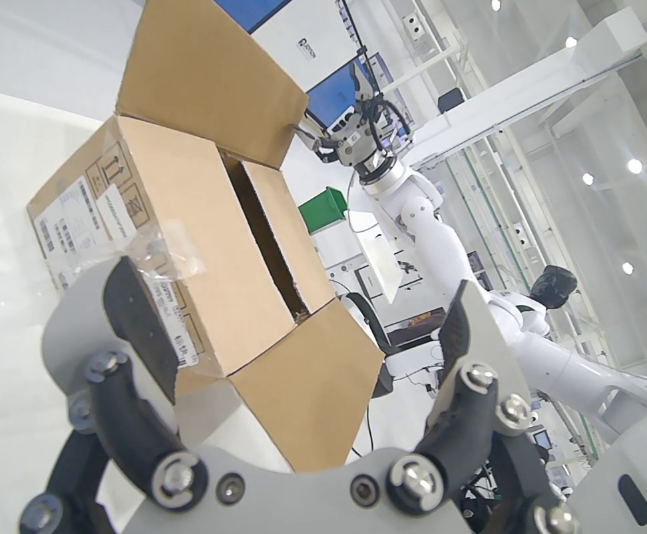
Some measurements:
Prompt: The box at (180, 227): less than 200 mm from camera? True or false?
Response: false

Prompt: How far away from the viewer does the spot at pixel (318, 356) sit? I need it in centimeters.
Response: 35.0 cm

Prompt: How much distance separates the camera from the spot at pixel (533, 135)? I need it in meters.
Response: 5.640 m

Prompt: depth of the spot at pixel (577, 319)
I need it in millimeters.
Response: 5724 mm

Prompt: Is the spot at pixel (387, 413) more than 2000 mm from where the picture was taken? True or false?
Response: true

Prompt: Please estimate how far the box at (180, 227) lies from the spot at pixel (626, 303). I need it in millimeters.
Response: 7343 mm

